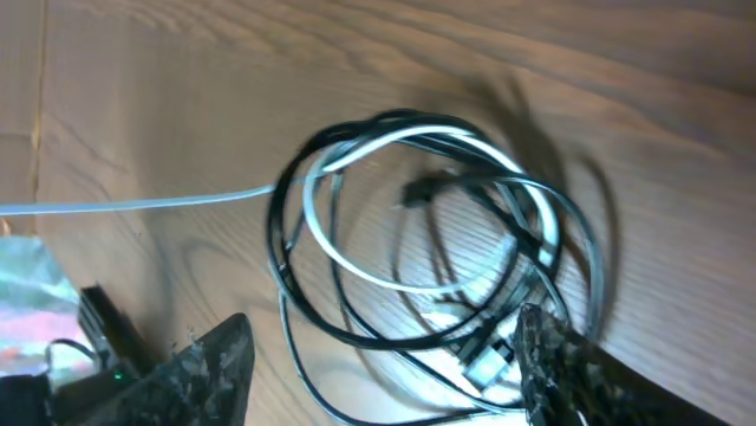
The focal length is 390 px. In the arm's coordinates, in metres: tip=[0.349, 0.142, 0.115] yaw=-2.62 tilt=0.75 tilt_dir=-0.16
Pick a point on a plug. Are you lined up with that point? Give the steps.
Plug: pixel (484, 360)
Where the gripper would land if lowered vertically: (517, 284)
Offset right in the picture ≈ -0.018 m
Offset up in the picture ≈ -0.043 m
Picture right, in the arm's axes = (cos(yaw), sin(yaw)) = (cos(-2.62), sin(-2.62)) = (-0.867, -0.498)
Picture up, in the arm's axes = (-sin(yaw), cos(yaw)) = (0.498, -0.867)
Move = offset right * picture right + offset up * picture up = -0.018 * (-0.867, -0.498) + (-0.043) * (0.498, -0.867) = (-0.006, 0.046) m
Target = tip + move = (0.349, 0.142) + (-0.006, 0.046) = (0.343, 0.188) m
Distance to move = sqrt((-0.006)^2 + 0.046^2) = 0.046 m
Lined up (within 0.02 m)? 0.046 >= 0.02, so no
